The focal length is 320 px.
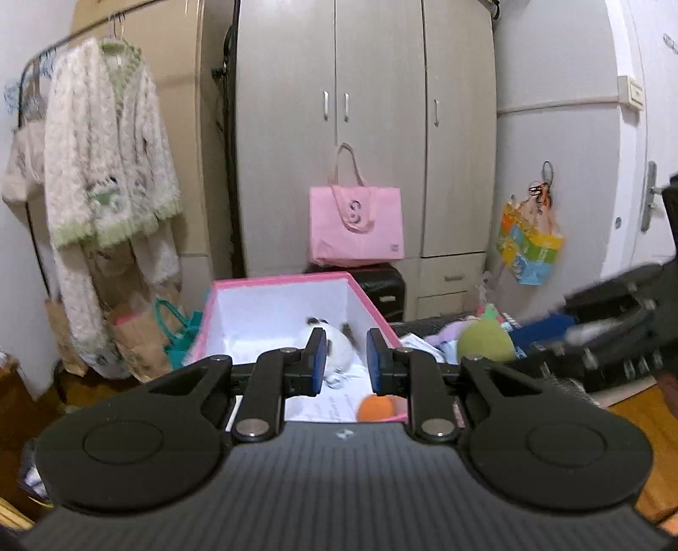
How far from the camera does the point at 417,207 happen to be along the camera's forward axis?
48.00 inches

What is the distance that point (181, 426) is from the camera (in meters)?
0.056

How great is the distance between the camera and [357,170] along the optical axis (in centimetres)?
112.0

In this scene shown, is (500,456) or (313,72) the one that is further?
(313,72)

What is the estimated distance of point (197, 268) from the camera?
1.238 m

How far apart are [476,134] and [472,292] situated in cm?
70.5

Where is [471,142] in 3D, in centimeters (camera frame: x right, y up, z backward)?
(53.2, 49.5, -116.3)

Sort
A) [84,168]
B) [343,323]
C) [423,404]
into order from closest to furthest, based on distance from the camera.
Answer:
[423,404]
[343,323]
[84,168]

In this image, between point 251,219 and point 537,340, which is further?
point 251,219

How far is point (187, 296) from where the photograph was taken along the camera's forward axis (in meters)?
1.274

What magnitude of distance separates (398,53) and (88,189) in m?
1.125

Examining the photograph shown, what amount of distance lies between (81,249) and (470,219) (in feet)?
4.729

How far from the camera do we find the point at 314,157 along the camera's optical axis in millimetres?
1074

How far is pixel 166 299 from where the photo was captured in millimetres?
1065

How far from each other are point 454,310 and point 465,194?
21.58 inches

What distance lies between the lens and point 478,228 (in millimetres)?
1309

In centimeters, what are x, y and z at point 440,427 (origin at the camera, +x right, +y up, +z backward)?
(2.1, -3.5, -5.8)

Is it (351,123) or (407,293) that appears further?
(407,293)

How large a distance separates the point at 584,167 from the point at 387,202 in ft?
2.272

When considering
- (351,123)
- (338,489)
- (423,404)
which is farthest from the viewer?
(351,123)

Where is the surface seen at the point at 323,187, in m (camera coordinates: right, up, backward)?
(-0.067, 0.256, -1.069)

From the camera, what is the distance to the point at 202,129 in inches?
42.33

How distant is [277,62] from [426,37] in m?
0.585
